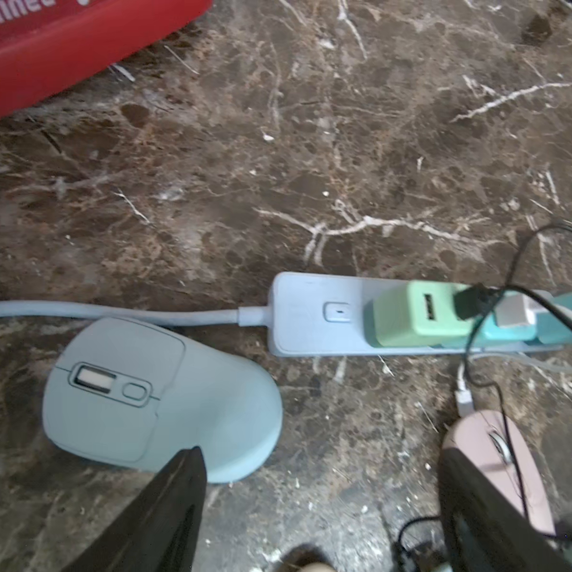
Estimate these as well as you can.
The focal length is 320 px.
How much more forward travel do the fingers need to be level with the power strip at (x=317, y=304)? Roughly 9.8 cm
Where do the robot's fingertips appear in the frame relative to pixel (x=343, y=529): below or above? Above
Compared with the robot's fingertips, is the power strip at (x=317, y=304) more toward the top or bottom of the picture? Top
